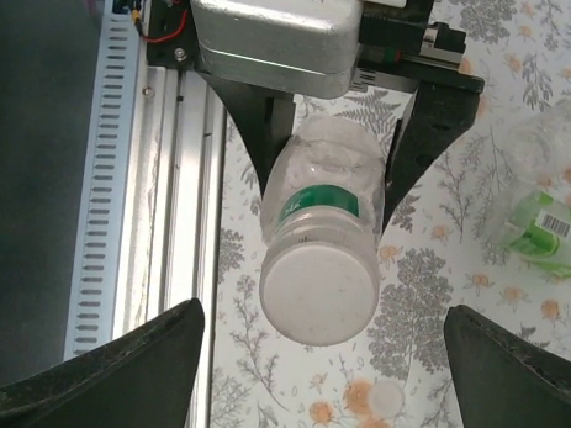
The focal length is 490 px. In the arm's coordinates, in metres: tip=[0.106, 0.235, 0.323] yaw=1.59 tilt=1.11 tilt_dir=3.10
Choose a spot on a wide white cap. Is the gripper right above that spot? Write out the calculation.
Wide white cap: pixel (317, 288)
Where the gripper would land: (318, 318)
Offset right in the picture ≈ -0.001 m
Offset up in the picture ≈ 0.009 m
Picture right, in the arm's axes = (cos(yaw), sin(yaw)) = (cos(1.59), sin(1.59)) = (-0.019, 1.000)
Picture up, in the arm's axes = (-sin(yaw), cos(yaw)) = (-1.000, -0.019)
Move = offset right × picture right + offset up × picture up = -0.001 × (-0.019, 1.000) + 0.009 × (-1.000, -0.019) = (-0.009, -0.001) m
Target = tip + move = (0.106, 0.235) + (-0.009, -0.001) = (0.097, 0.234) m
Length of the move = √((-0.009)² + (-0.001)²) = 0.009 m
Lined up (within 0.02 m)? 0.009 < 0.02, so yes
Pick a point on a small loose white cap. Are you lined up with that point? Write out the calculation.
Small loose white cap: pixel (390, 397)
Where the gripper would land: (318, 318)
Offset right in the picture ≈ 0.093 m
Offset up in the picture ≈ -0.042 m
Picture right, in the arm's axes = (cos(yaw), sin(yaw)) = (cos(1.59), sin(1.59)) = (-0.019, 1.000)
Picture up, in the arm's axes = (-sin(yaw), cos(yaw)) = (-1.000, -0.019)
Move = offset right × picture right + offset up × picture up = 0.093 × (-0.019, 1.000) + (-0.042) × (-1.000, -0.019) = (0.040, 0.094) m
Target = tip + move = (0.106, 0.235) + (0.040, 0.094) = (0.146, 0.329) m
Length of the move = √(0.040² + 0.094²) = 0.102 m
Lined up (within 0.02 m)? 0.102 ≥ 0.02, so no
